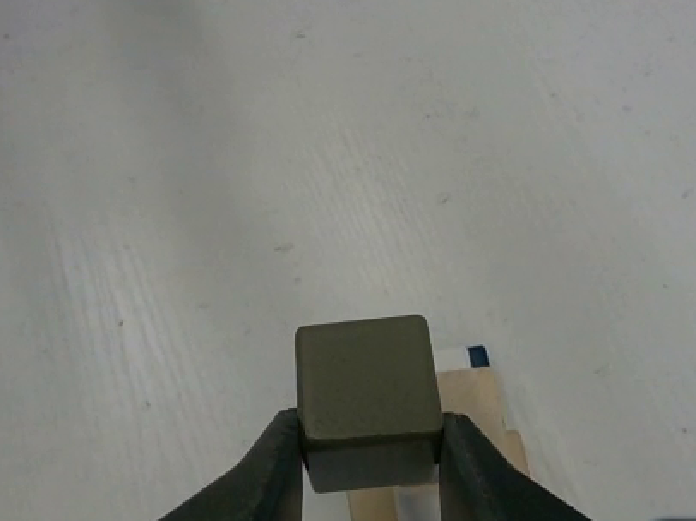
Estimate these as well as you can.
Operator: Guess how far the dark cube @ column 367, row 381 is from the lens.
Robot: The dark cube @ column 367, row 381 sits about 13.2 cm away.
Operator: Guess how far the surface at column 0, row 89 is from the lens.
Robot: The surface at column 0, row 89 sits about 30.6 cm away.
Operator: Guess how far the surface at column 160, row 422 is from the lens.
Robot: The surface at column 160, row 422 sits about 23.8 cm away.
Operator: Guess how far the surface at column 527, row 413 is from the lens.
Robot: The surface at column 527, row 413 sits about 22.7 cm away.
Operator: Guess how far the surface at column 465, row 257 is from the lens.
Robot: The surface at column 465, row 257 sits about 25.3 cm away.
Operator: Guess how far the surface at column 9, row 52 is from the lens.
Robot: The surface at column 9, row 52 sits about 31.4 cm away.
